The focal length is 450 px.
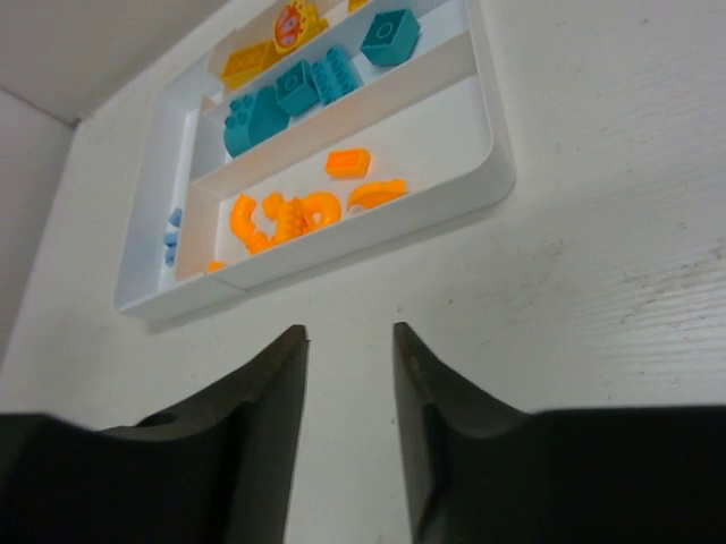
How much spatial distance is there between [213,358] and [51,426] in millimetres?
336

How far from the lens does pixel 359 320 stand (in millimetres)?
280

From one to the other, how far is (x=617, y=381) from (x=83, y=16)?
77.4cm

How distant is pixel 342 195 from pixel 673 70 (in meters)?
0.201

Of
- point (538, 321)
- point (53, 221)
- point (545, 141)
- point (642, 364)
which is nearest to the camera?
point (642, 364)

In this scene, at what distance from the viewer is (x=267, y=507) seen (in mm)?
93

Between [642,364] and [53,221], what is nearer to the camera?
[642,364]

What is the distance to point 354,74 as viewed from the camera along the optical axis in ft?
1.095

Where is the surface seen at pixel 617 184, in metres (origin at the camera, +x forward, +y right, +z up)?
(0.214, 0.121, 0.044)

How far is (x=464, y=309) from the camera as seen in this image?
0.240 metres

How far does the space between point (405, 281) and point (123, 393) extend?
312 mm

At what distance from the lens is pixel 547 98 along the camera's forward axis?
0.823ft

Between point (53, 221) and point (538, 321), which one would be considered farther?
point (53, 221)

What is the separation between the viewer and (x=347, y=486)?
24.8 centimetres

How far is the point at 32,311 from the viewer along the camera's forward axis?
2.077 ft

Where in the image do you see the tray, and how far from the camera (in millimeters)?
(374, 232), 273 millimeters

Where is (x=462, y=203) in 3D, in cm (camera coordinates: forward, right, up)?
(24.6, 5.3, 3.9)

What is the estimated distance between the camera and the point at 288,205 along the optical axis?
0.314 meters
